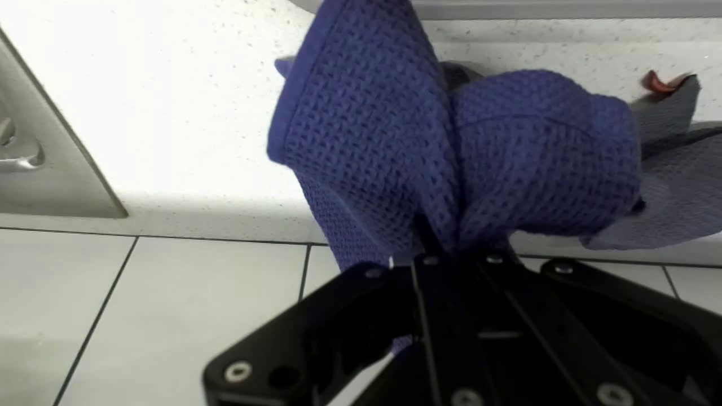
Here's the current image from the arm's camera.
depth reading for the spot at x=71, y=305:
0.434 meters
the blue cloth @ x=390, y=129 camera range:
0.143 meters
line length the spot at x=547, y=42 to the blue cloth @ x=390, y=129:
0.188 meters
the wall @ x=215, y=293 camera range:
0.442 meters
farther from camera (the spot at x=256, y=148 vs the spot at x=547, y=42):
the spot at x=256, y=148
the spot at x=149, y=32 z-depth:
0.282 meters
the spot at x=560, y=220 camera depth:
0.139 meters
